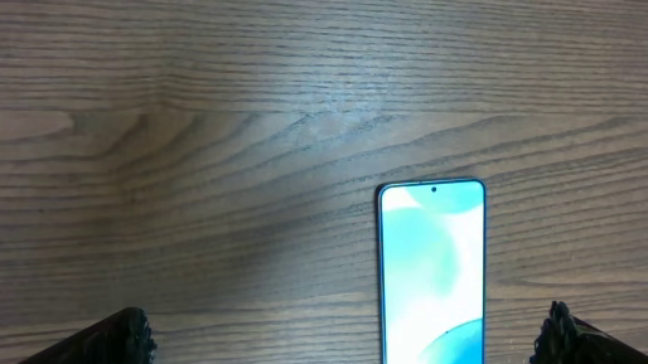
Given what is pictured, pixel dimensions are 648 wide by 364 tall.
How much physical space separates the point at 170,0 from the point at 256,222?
0.451ft

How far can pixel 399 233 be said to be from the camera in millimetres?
265

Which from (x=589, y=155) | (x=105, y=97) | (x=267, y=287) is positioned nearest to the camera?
(x=105, y=97)

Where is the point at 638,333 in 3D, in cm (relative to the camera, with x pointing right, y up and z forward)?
(26.0, -12.5, 31.7)

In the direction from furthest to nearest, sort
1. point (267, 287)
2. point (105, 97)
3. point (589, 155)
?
point (589, 155)
point (267, 287)
point (105, 97)

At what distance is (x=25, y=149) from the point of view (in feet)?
0.780

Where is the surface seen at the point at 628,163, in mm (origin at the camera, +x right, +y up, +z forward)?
(232, 15, 295)

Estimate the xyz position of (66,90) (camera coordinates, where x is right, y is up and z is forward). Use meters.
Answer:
(-0.143, 0.051, 0.237)

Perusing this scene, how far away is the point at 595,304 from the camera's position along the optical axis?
0.306 m

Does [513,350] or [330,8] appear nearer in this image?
[330,8]

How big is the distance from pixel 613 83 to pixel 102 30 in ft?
1.109

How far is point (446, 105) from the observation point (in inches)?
10.57

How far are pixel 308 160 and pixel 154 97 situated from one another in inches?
3.79

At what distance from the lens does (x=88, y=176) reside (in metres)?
0.244

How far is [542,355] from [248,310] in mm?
205

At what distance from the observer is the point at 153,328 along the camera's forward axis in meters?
0.260

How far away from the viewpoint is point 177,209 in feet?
0.830

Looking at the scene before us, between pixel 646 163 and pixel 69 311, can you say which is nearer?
pixel 69 311

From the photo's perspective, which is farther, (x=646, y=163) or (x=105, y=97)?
(x=646, y=163)

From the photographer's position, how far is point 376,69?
0.849 ft

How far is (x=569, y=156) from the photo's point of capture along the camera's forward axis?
28.7cm

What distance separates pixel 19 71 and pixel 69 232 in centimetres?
9.2

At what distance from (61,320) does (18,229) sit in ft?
0.193
